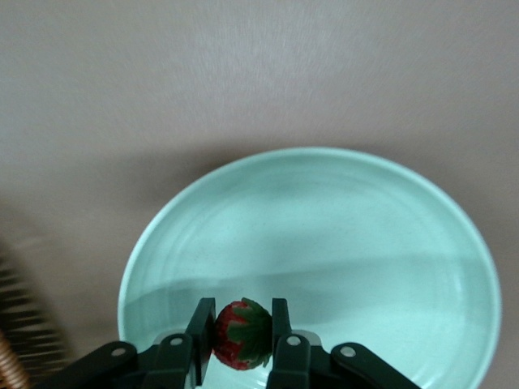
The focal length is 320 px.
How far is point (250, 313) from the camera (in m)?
0.150
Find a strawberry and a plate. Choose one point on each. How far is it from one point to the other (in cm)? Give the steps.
Strawberry: at (241, 334), depth ~ 14.3 cm
Plate: at (325, 227), depth ~ 17.2 cm
Offset in the image plane ~ 6.4 cm
Depth offset = 17.2 - 14.3 = 2.9 cm
Straight-line distance = sqrt(offset in the image plane**2 + depth offset**2) = sqrt(6.4**2 + 2.9**2) = 7.0 cm
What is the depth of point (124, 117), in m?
0.163
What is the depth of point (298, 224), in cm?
17.2
